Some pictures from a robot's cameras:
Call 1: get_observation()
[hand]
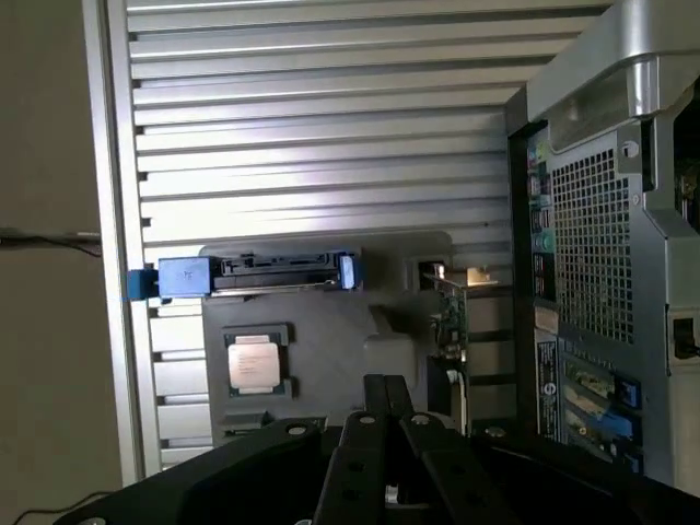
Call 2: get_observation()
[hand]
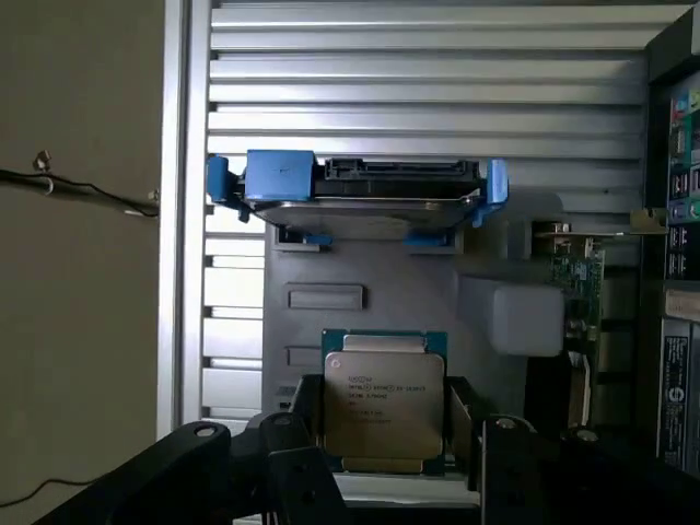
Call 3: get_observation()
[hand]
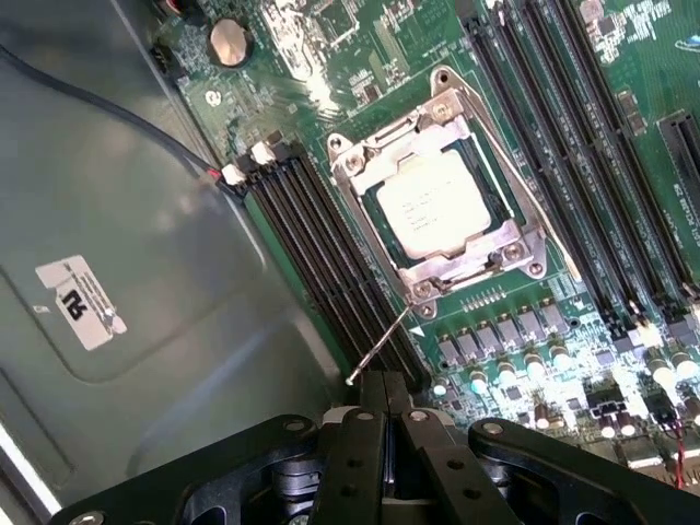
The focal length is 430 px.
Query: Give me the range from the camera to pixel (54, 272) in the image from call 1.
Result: I'd estimate 1.203 metres.
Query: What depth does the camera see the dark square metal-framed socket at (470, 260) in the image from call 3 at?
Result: I'd estimate 0.199 metres.
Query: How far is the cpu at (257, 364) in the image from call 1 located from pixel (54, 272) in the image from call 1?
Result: It's about 1.141 metres.
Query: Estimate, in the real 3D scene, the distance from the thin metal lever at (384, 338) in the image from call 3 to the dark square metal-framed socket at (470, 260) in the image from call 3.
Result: Around 0.065 metres, point to point.
